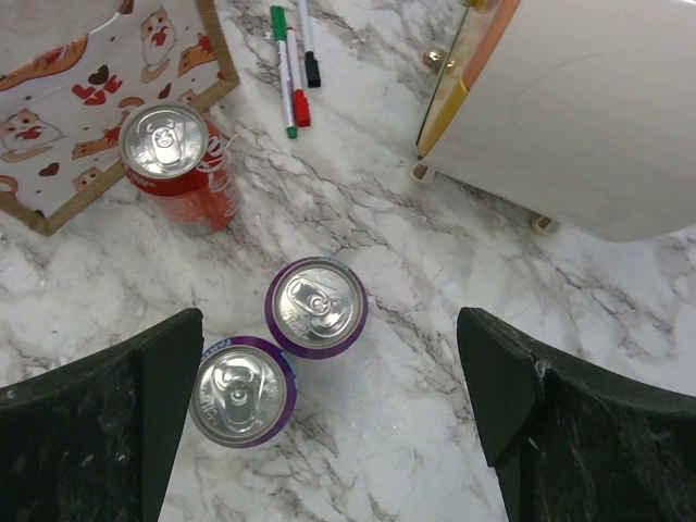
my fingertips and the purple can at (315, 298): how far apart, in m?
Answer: My estimate: 0.110 meters.
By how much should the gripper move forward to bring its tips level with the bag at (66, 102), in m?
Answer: Roughly 0.172 meters ahead of the tips.
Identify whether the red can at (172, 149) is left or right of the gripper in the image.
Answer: Hmm, left.
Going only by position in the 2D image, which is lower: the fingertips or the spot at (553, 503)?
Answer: The spot at (553, 503) is lower in the 2D image.
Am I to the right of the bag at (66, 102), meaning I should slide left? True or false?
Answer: true
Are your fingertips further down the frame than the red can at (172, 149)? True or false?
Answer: True.
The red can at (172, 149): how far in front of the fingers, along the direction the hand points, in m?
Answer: Still 0.145 meters.
